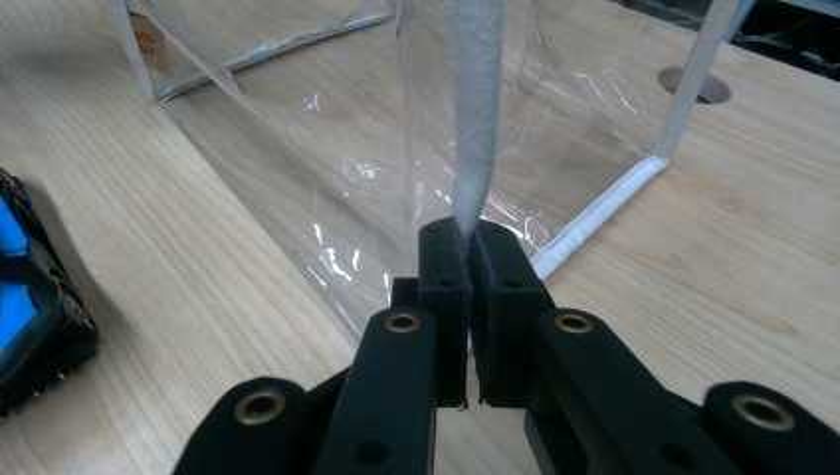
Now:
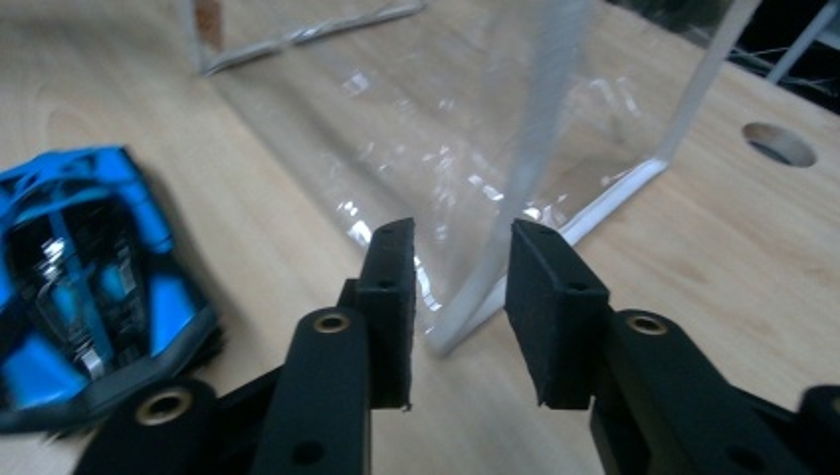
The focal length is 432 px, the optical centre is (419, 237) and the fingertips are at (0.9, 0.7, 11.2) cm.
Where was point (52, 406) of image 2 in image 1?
out of view
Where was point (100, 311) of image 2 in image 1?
out of view
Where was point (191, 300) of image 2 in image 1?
[33, 303]
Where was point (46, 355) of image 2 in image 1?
out of view
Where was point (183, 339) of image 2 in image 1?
[14, 339]
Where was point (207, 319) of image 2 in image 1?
[48, 317]
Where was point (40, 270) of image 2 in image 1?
out of view
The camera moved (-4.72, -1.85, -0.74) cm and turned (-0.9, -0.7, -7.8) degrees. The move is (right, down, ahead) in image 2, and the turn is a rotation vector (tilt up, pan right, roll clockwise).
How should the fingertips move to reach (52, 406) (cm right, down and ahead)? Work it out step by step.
Match in image 1: out of view, so can't triangulate
Depth by eye: about 13.1 cm
Right of the camera = (x - centre x) * depth / focal length = (52 - 419) * 13.1 / 432 = -11.1 cm
Down from the camera = (y - centre y) * depth / focal length = (406 - 237) * 13.1 / 432 = 5.1 cm
From the fingertips = (right, down, depth) - fingertips = (-11.1, 5.1, 13.1) - (0.9, 0.7, 11.2) = (-12.0, 4.4, 1.9) cm
Between the fingers? no
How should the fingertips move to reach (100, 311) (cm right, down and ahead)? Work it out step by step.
Match in image 1: out of view, so can't triangulate
Depth by eye: about 14.7 cm
Right of the camera: about -11.0 cm
Down from the camera: about 2.6 cm
From the fingertips = (right, down, depth) - fingertips = (-11.0, 2.6, 14.7) - (0.9, 0.7, 11.2) = (-11.9, 1.9, 3.5) cm
Between the fingers? no
